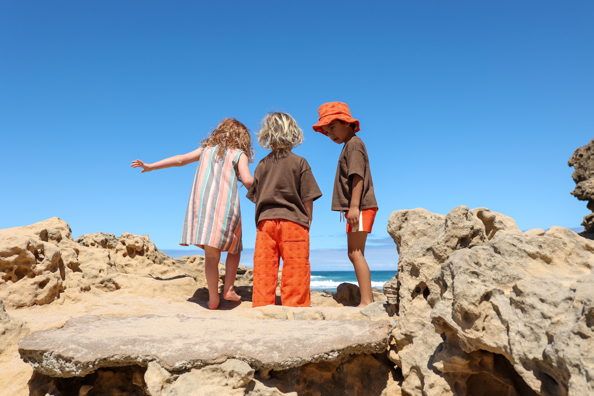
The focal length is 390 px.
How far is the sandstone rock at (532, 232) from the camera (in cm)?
256.8
